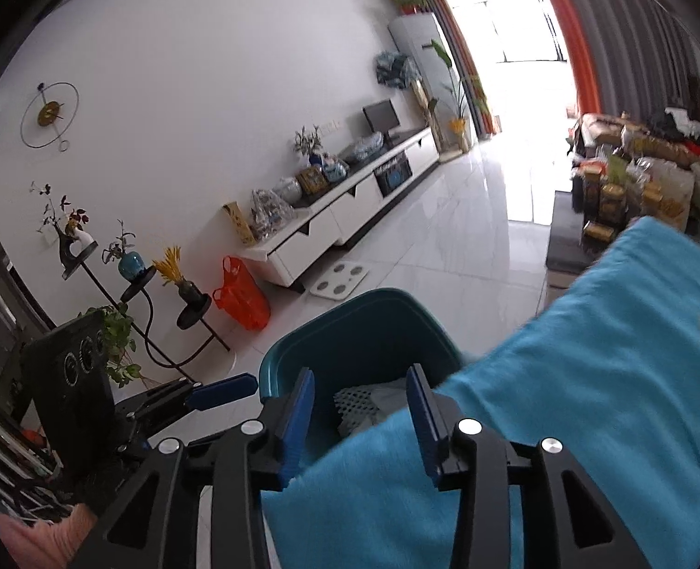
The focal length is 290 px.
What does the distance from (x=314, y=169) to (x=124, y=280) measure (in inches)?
53.04

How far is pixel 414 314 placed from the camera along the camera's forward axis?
0.299 meters

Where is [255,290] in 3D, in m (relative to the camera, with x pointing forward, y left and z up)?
(1.576, 0.545, -0.028)

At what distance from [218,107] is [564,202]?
1.880 m

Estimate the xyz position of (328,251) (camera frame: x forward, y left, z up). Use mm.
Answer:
(1944, 151, 224)

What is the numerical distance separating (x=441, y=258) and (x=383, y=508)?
1426mm

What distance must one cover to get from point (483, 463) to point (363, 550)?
102mm

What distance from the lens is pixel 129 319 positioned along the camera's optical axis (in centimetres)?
107.7

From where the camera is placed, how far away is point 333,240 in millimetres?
1746

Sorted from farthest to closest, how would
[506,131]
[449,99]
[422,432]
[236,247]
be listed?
1. [506,131]
2. [449,99]
3. [236,247]
4. [422,432]

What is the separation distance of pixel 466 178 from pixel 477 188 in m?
0.265

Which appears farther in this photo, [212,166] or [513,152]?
[513,152]

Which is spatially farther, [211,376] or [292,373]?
[211,376]

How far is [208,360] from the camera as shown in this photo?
1513mm

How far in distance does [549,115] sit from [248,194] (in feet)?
11.429

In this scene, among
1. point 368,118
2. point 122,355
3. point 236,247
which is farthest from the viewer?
point 368,118

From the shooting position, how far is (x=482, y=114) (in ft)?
8.612

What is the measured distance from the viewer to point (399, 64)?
7.095ft

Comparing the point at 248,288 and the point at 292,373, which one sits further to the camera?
the point at 248,288

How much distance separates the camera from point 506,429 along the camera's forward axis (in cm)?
12.3

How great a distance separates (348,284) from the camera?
5.084ft

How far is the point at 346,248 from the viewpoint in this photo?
188.1 cm

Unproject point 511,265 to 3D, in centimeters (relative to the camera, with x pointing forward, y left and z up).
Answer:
(120.2, -77.1, 10.2)
